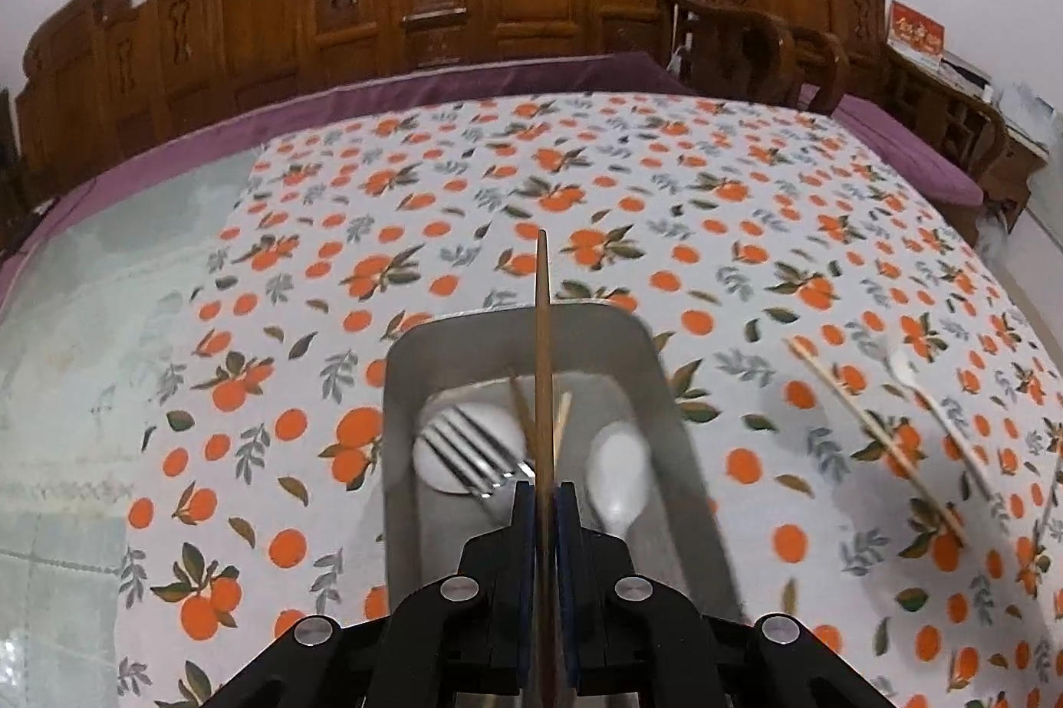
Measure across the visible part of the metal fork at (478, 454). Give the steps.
Real size ≈ 2.6 cm
Endpoints: (458, 480), (494, 435)
Apparent size = √((494 - 458)² + (480 - 435)²) = 58 px
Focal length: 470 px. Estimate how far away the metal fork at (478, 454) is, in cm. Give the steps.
Depth = focal length · real size / apparent size = 470 · 2.6 / 58 = 21.1 cm
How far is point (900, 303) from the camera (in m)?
0.32
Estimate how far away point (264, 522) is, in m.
0.21
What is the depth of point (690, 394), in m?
0.26
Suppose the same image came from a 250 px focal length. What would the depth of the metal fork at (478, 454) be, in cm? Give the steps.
Depth = focal length · real size / apparent size = 250 · 2.6 / 58 = 11.2 cm
